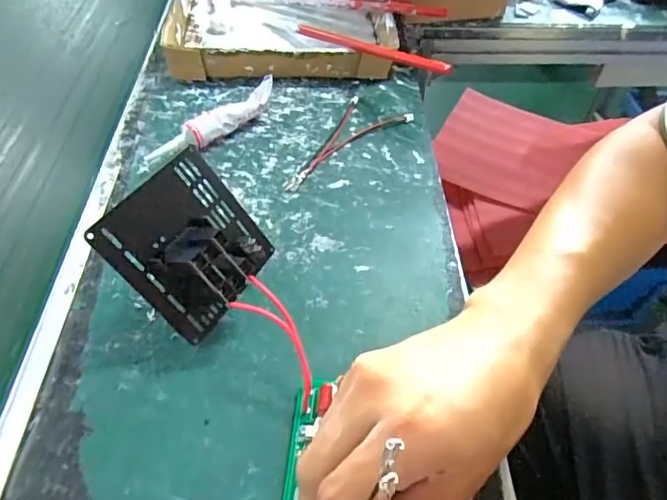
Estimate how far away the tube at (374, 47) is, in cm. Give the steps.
Endpoints: (297, 30), (450, 71)
Actual size ≈ 15.8 cm
Size in pixels = sqrt((450 - 297)^2 + (71 - 30)^2) = 158 px
Focal length ≈ 490 px
Depth = focal length * actual size / size in pixels = 490 * 15.8 / 158 = 49.0 cm
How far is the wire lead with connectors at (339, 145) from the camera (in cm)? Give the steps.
Endpoints: (285, 188), (411, 113)
Actual size ≈ 13.6 cm
Size in pixels = sqrt((411 - 285)^2 + (188 - 113)^2) = 147 px
Depth = focal length * actual size / size in pixels = 490 * 13.6 / 147 = 45.3 cm
